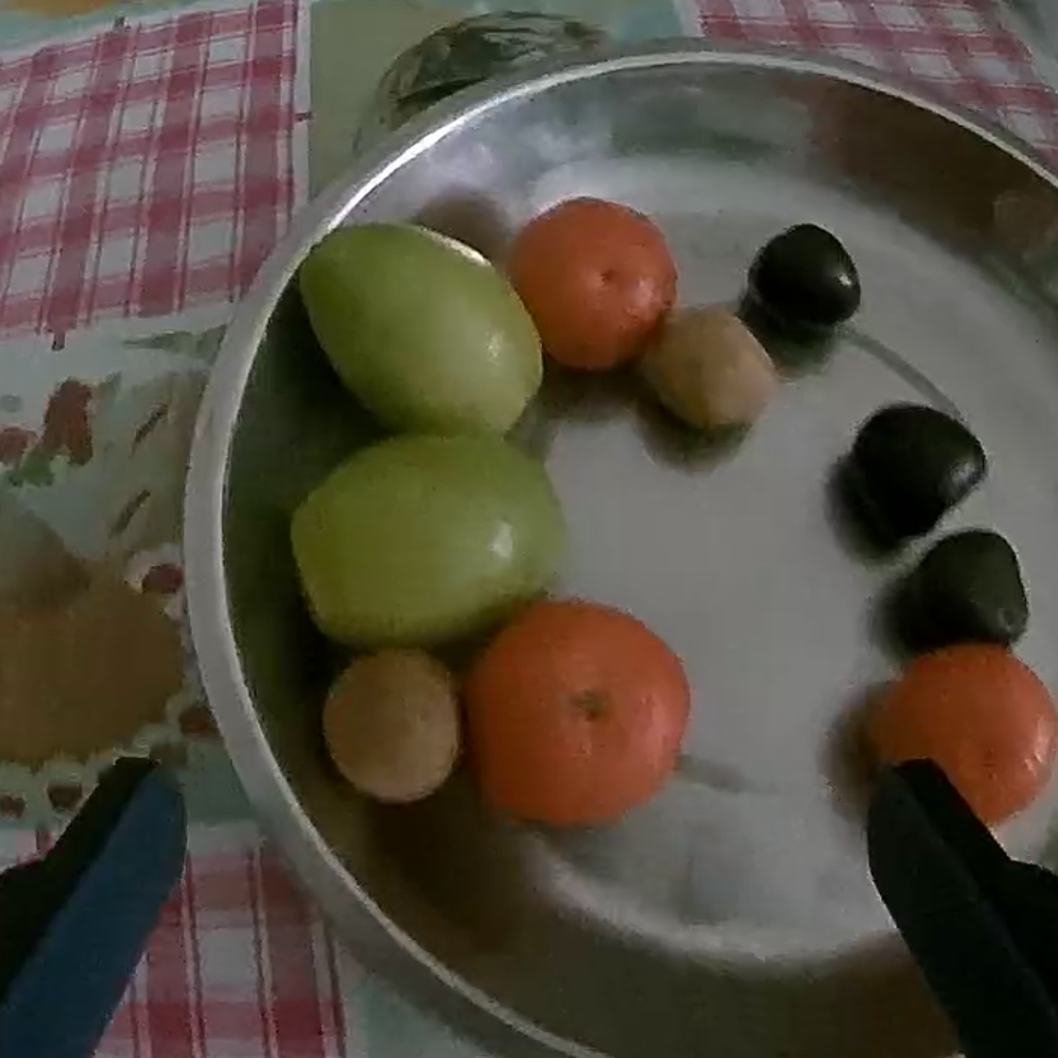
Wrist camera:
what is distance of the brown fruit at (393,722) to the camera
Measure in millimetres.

146 mm

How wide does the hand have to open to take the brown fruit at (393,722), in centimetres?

2.3 cm

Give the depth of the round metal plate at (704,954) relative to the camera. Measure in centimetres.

15.6 cm

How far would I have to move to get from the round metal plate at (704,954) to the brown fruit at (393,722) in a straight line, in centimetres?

7.3 cm

